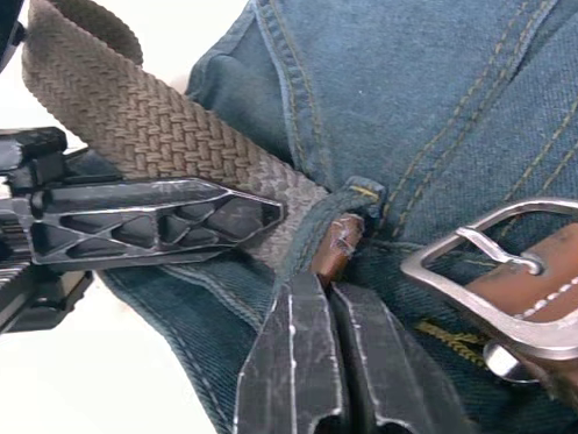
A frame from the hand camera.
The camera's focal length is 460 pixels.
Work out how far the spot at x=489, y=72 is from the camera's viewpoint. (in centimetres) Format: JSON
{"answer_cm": 13.7}

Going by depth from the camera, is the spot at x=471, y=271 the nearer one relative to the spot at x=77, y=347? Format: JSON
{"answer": true}

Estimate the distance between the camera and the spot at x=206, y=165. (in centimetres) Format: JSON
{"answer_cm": 14.3}

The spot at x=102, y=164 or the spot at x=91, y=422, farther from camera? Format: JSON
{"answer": "spot at x=91, y=422"}

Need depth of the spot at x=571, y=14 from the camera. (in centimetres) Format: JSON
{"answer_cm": 13.0}

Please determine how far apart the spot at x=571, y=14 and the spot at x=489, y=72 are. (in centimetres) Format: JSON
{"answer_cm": 2.6}

